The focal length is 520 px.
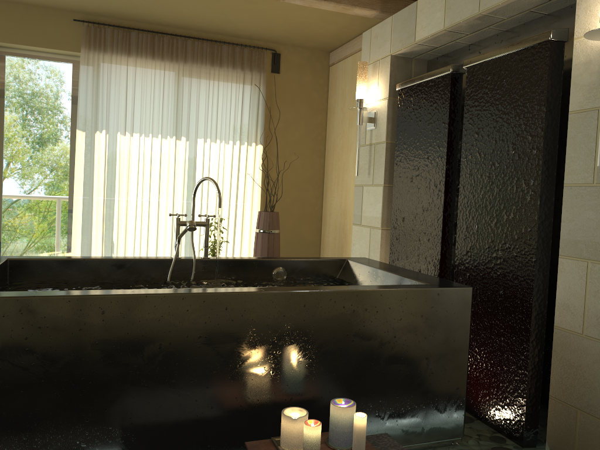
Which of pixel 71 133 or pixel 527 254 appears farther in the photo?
pixel 71 133

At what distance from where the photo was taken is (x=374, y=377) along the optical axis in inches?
87.7

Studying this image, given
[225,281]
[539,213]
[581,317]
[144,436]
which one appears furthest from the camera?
[225,281]

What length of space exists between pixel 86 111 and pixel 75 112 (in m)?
0.22

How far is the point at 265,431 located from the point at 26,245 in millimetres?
3618

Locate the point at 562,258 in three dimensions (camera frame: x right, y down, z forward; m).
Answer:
(1.13, 0.18, 2.24)

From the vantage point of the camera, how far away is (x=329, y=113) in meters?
5.47

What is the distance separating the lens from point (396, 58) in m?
3.68

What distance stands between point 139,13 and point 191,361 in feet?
11.9

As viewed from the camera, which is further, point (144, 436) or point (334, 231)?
point (334, 231)

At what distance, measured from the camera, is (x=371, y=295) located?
220cm

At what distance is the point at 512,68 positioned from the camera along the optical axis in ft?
8.45

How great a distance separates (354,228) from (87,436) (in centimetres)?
266

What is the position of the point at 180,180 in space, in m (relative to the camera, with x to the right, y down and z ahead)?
(-1.15, -0.36, 5.00)

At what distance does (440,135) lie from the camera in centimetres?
312

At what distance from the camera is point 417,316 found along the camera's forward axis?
2287 millimetres

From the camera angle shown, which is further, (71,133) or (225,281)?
(71,133)

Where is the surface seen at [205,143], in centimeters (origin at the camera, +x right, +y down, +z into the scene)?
(-91, -71, 504)

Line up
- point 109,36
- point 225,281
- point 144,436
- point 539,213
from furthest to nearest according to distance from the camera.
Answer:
1. point 109,36
2. point 225,281
3. point 539,213
4. point 144,436

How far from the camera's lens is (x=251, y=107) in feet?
17.0

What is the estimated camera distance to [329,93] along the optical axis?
18.0ft

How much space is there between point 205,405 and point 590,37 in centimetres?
204

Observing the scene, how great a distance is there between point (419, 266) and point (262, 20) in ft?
8.72
